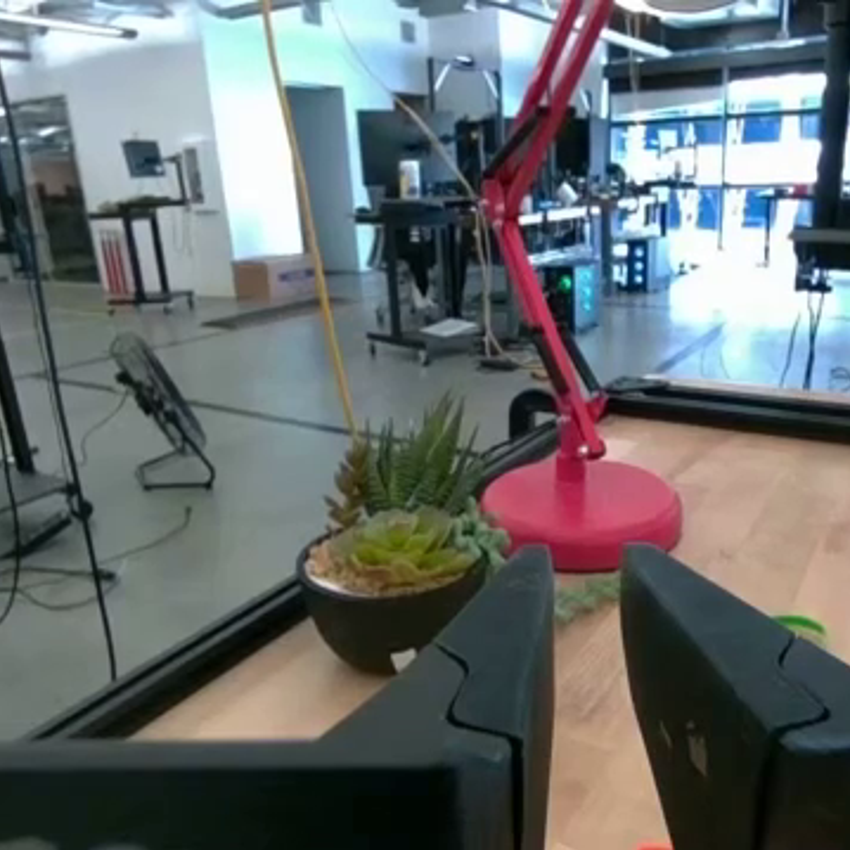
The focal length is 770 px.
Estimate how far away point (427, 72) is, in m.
4.998
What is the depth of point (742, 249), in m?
4.464
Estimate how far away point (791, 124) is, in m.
4.245
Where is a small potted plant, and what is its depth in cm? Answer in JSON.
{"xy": [401, 559], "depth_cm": 37.5}
